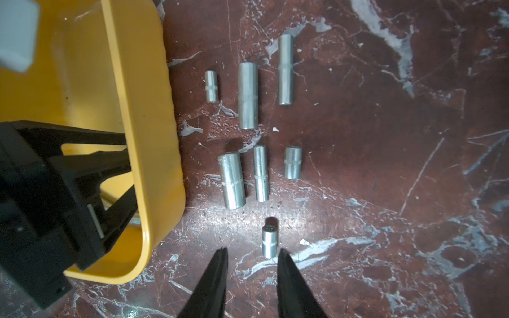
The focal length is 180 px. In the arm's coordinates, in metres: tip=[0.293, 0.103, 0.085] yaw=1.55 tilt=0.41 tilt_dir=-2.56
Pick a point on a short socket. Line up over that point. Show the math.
Short socket: at (292, 151)
Where the gripper would land: (271, 203)
Gap right in the image: about 0.018 m
Gap up in the image: about 0.047 m
Image right, in the arm's axes = (cos(yaw), sin(yaw)) = (cos(1.55), sin(1.55)) = (0.021, 1.000)
Image up, in the arm's axes = (-sin(yaw), cos(yaw)) = (-1.000, 0.021)
Move = gap right * image right + gap up * image up = 0.018 * (0.021, 1.000) + 0.047 * (-1.000, 0.021) = (-0.047, 0.019) m
New position = tip + move = (0.293, 0.103) + (-0.047, 0.019) = (0.246, 0.122) m
Length of the move = sqrt((-0.047)^2 + 0.019^2) = 0.051 m
Lined up before the move (within 0.02 m)? 0.051 >= 0.02, so no
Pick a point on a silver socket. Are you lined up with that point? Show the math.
Silver socket: at (232, 180)
Where the gripper would land: (271, 203)
Gap right in the image: about -0.032 m
Gap up in the image: about 0.022 m
Image right, in the arm's axes = (cos(yaw), sin(yaw)) = (cos(1.55), sin(1.55)) = (0.021, 1.000)
Image up, in the arm's axes = (-sin(yaw), cos(yaw)) = (-1.000, 0.021)
Move = gap right * image right + gap up * image up = -0.032 * (0.021, 1.000) + 0.022 * (-1.000, 0.021) = (-0.023, -0.032) m
New position = tip + move = (0.293, 0.103) + (-0.023, -0.032) = (0.270, 0.071) m
Length of the move = sqrt((-0.023)^2 + (-0.032)^2) = 0.039 m
Lined up (within 0.02 m)? 0.039 >= 0.02, so no
